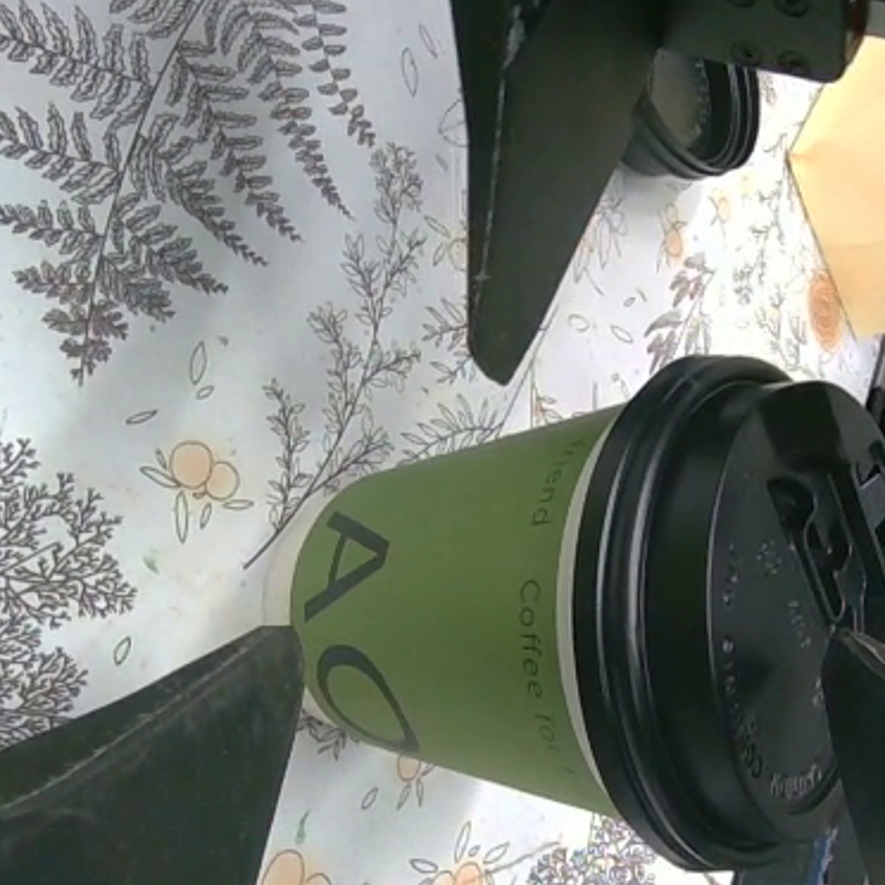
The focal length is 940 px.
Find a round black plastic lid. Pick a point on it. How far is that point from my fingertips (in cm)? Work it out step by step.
Where the fingertips would meet: pixel (562, 652), depth ~ 14.9 cm
Round black plastic lid: pixel (741, 496), depth ~ 13.9 cm
Ahead = object depth - fingertip depth = 13.9 - 14.9 = -1.0 cm
Right of the fingertips ~ 2.7 cm
Down from the fingertips ~ -2.4 cm
Distance = sqrt(ahead**2 + right**2 + down**2) = sqrt((-1.0)**2 + 2.7**2 + (-2.4)**2) = 3.7 cm
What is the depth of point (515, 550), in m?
0.15
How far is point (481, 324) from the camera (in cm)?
16.5
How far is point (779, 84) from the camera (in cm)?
43.9
